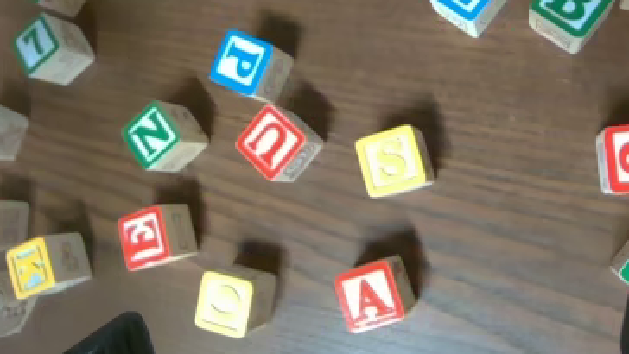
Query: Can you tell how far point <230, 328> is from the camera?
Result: 30.3 cm
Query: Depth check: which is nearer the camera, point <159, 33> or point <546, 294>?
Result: point <546, 294>
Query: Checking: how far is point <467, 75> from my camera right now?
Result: 29.1 cm
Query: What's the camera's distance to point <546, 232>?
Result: 27.4 cm
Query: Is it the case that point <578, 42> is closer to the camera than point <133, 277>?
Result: yep
